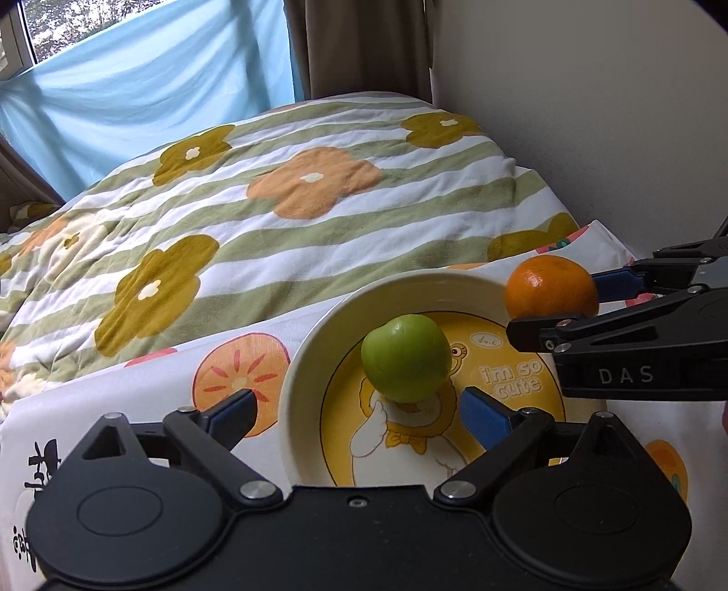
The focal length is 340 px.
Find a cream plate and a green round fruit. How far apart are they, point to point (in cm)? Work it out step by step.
Cream plate: at (342, 436), depth ≈ 19.9 cm
Green round fruit: at (405, 356), depth ≈ 18.2 cm
Offset in the image plane ≈ 6.3 cm
Depth offset = 19.9 − 18.2 = 1.7 cm
Straight-line distance = √(offset in the image plane² + depth offset²) = √(6.3² + 1.7²) = 6.5 cm
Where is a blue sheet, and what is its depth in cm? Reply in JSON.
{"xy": [183, 68], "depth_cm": 91.4}
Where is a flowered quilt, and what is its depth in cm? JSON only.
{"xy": [276, 212], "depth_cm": 62.5}
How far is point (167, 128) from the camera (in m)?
1.06
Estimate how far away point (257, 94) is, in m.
1.13
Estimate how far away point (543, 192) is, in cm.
56.2
